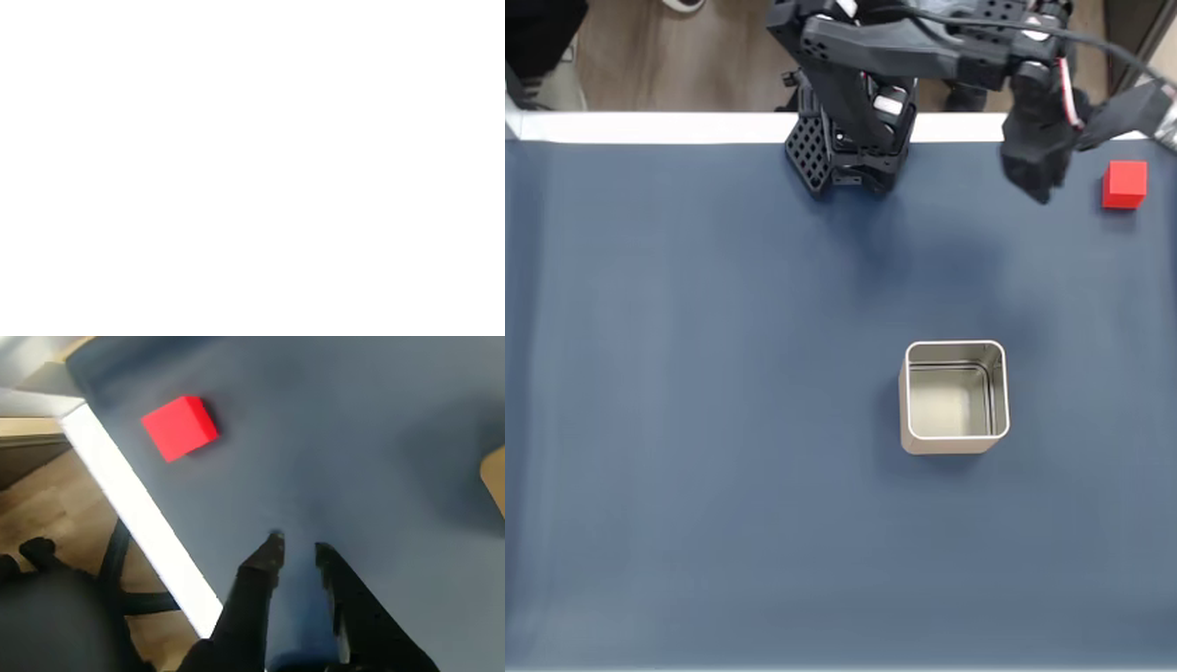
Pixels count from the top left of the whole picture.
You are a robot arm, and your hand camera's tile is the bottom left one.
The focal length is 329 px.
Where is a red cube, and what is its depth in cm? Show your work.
Location: (179, 428)
Edges: (154, 440), (208, 413)
Apparent span = √((208 - 154)² + (440 - 413)²) = 60 px
True span ≈ 3.5 cm
Distance = focal length × true span / apparent span = 329 × 3.5 / 60 = 19.2 cm
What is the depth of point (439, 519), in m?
0.22
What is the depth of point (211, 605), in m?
0.22
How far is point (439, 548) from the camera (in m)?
0.22
